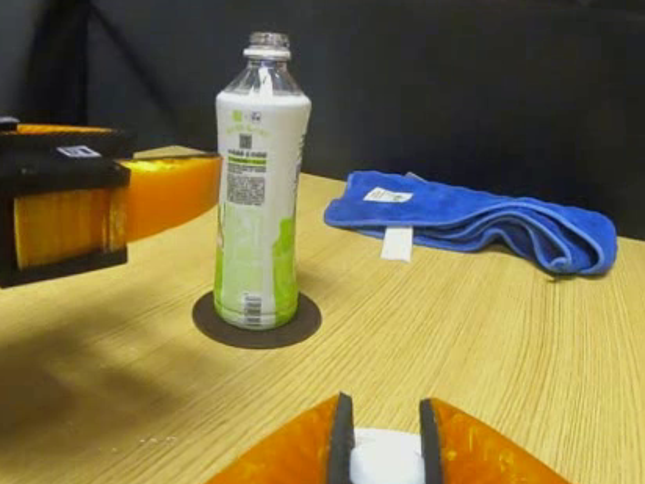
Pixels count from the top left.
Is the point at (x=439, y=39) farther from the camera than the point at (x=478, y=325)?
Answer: Yes.
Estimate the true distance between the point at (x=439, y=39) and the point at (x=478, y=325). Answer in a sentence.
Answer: From the point at (x=439, y=39) to the point at (x=478, y=325) it is 39.1 cm.
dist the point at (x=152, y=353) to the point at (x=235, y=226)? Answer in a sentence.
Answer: A string stretched from the point at (x=152, y=353) to the point at (x=235, y=226) would measure 11.4 cm.
